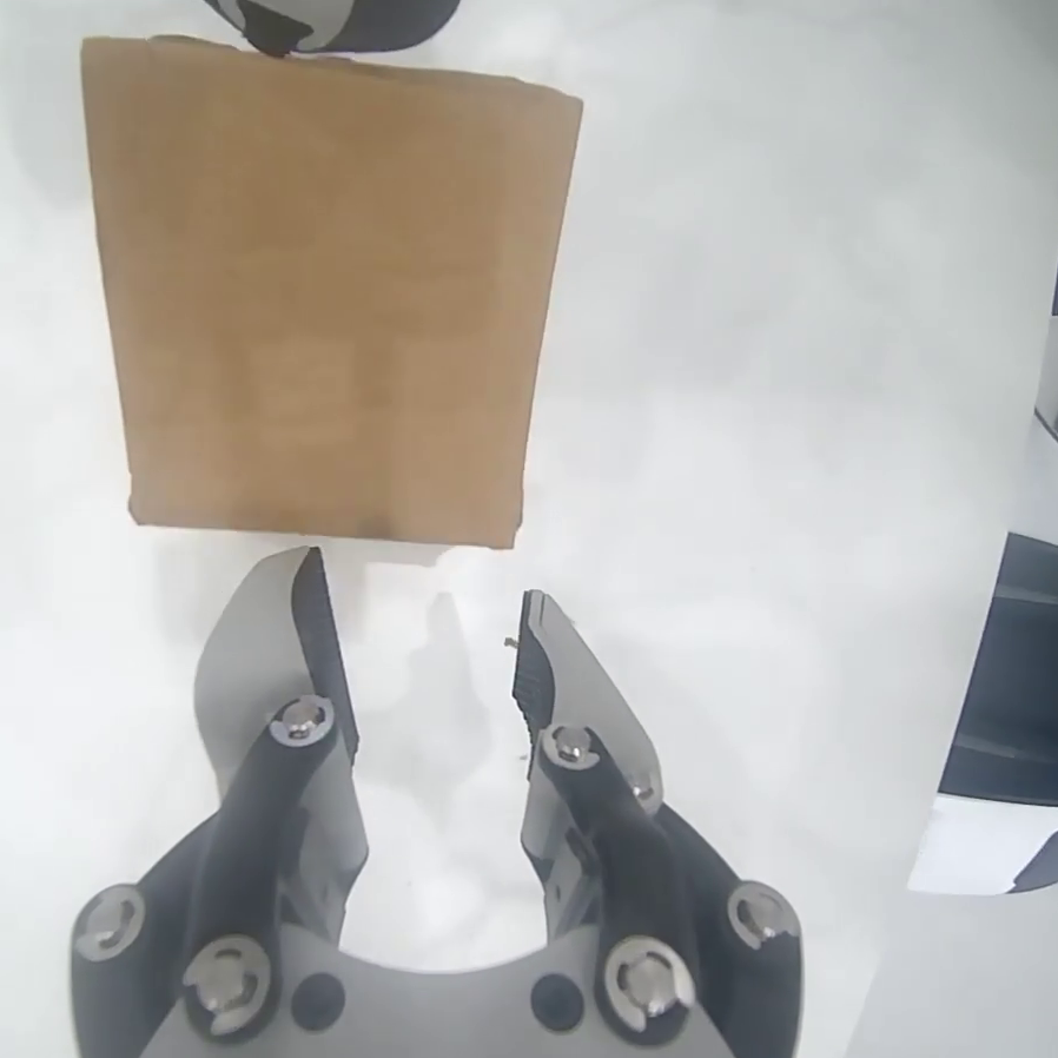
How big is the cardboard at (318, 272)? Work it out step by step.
Physical size ≈ 8.3 cm
Endpoints: (301, 532), (333, 60)
Size in pixels = √((333 - 301)² + (532 - 60)²) = 473 px
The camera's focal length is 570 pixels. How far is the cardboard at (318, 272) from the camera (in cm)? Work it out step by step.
Depth = focal length × physical size / size in pixels = 570 × 8.3 / 473 = 10.0 cm
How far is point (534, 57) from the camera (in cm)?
18.9
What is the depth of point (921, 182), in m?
0.214
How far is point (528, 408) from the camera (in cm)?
12.0
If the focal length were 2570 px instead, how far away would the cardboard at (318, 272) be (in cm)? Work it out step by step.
Depth = focal length × physical size / size in pixels = 2570 × 8.3 / 473 = 45.1 cm
